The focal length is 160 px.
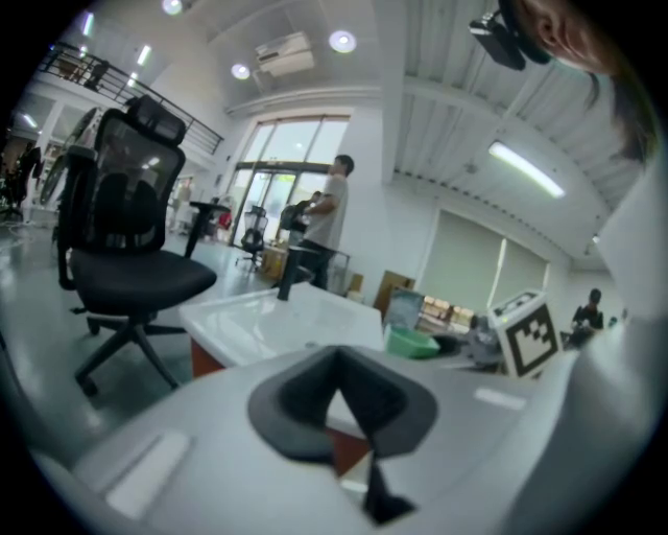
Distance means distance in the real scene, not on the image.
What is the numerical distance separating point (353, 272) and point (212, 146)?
5.822 m

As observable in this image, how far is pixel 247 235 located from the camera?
245.1 cm

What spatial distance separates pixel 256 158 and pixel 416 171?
4251mm

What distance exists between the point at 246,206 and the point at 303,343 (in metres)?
4.598

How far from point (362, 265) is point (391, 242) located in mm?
705

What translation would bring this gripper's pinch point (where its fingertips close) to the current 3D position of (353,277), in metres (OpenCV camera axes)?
(0.338, 0.127, 2.872)

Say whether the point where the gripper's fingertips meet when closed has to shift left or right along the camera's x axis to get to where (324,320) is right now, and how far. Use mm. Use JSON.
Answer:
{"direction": "left", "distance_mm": 41}

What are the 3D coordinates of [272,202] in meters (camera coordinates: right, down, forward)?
(-1.566, -1.659, 3.634)

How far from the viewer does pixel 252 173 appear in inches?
145.59

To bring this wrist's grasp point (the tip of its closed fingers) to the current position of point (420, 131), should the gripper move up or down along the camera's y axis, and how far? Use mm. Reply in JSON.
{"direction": "up", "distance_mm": 1844}

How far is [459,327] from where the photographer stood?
2.577m

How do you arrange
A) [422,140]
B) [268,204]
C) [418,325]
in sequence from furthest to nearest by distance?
[268,204] → [418,325] → [422,140]

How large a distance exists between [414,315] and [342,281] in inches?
53.41

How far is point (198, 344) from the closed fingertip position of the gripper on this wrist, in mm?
288

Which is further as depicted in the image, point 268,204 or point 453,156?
point 268,204

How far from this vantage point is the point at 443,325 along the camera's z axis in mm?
2530

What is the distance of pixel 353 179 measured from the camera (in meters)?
2.914

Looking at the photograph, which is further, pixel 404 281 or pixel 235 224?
pixel 235 224

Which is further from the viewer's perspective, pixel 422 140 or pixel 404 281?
pixel 404 281

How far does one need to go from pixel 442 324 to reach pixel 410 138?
10.375 ft

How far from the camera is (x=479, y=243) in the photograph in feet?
8.289

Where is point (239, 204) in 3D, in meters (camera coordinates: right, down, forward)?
(-2.657, -1.774, 3.802)

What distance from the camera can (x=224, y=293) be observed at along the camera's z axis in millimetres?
1589

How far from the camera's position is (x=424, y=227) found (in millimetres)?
2715

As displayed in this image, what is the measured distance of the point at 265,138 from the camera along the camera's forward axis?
368.8cm

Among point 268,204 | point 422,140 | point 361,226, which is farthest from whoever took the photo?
point 268,204

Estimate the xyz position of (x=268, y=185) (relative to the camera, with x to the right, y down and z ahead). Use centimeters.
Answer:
(-172.8, -215.1, 363.9)
